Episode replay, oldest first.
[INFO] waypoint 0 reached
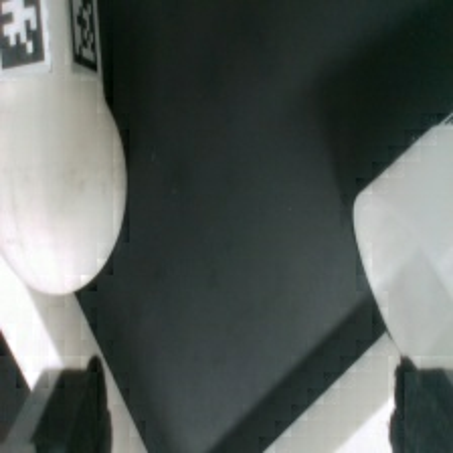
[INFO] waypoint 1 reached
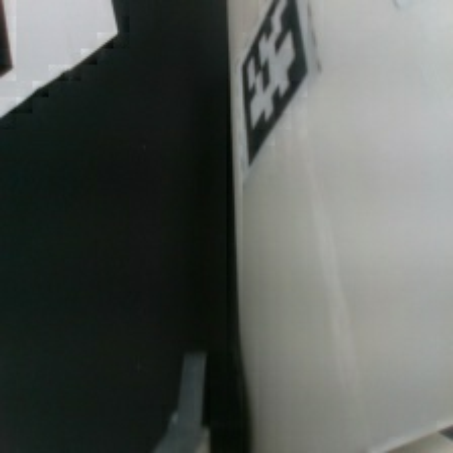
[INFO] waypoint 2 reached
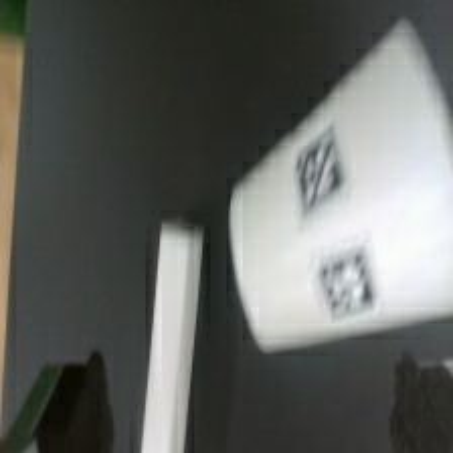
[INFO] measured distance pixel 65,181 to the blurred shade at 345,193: 0.224 m
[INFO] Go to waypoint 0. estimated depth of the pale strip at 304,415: 0.206 m
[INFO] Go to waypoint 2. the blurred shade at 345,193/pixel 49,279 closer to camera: the blurred shade at 345,193
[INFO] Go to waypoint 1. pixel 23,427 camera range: 0.140 m
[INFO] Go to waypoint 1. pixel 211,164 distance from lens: 0.146 m
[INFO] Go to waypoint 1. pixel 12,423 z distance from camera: 0.140 m
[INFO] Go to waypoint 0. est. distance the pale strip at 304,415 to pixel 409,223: 0.099 m
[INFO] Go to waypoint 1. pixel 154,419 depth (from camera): 0.136 m
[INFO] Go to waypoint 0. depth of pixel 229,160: 0.183 m
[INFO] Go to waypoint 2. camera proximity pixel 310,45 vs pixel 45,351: pixel 310,45
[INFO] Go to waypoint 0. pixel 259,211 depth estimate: 0.187 m
